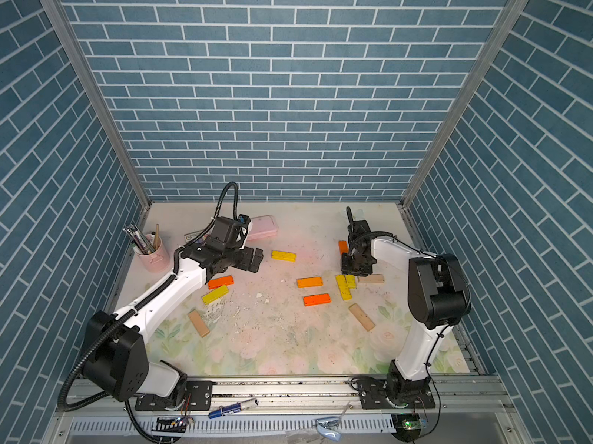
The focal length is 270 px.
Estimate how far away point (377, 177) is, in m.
1.18
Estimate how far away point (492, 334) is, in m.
0.80
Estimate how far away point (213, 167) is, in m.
1.13
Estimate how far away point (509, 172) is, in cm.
74.3
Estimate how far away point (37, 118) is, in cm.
67.3
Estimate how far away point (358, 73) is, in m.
0.85
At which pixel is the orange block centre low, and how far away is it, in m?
(318, 298), 0.935 m
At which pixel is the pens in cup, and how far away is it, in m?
(143, 245), 0.943 m
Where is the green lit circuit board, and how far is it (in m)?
(407, 426), 0.712 m
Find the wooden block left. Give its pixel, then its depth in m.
(201, 327), 0.877 m
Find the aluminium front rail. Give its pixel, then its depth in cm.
(281, 404), 74.2 cm
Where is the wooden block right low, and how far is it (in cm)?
(366, 323), 88.4 cm
